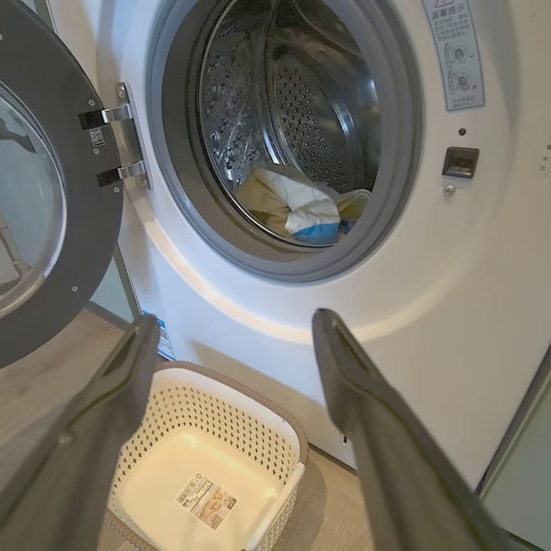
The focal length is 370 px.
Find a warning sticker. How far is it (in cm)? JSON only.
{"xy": [206, 500], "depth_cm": 55.0}
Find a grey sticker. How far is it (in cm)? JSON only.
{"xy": [464, 92], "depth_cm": 24.7}
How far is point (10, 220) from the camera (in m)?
0.43
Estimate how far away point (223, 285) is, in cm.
53.9
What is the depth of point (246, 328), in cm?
53.4
